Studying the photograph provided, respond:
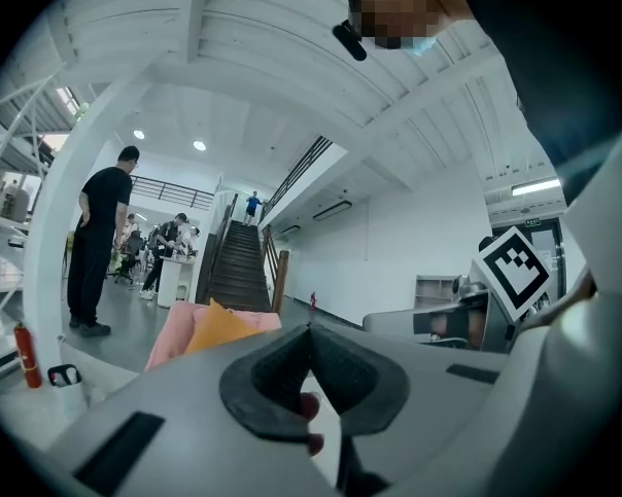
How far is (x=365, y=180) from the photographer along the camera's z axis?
2552 mm

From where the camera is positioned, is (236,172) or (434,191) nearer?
(434,191)

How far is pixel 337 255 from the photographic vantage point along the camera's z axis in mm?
3610

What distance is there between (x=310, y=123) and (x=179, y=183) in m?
6.619

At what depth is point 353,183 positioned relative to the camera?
8.865ft

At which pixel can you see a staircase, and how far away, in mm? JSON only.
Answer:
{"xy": [238, 274], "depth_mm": 3426}

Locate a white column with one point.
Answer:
[49, 264]

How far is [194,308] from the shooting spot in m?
0.741

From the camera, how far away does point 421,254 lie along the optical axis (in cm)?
196.8

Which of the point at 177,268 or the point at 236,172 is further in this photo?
the point at 236,172

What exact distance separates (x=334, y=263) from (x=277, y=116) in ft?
14.920

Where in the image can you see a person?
(94, 244)

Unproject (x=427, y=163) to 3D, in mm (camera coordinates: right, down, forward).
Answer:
(1670, -1221, 1776)

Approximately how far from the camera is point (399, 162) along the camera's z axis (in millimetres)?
1858

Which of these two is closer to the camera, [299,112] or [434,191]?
[299,112]

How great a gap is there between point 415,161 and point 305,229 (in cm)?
389.5

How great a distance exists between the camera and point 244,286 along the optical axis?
10.419ft

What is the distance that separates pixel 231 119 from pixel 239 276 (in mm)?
4968

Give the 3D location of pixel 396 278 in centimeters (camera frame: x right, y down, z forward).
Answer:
(134.1, 46.4, 224.7)

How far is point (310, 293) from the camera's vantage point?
4.258 metres
